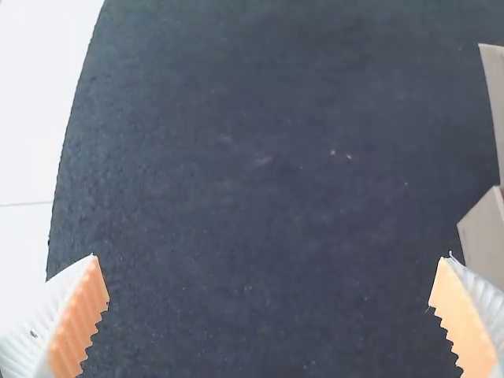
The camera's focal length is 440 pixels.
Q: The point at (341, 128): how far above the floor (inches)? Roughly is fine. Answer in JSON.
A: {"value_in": 0}
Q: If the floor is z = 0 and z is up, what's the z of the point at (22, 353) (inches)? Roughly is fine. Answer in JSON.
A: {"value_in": 11}
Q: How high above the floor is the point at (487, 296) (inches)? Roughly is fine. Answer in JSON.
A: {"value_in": 10}
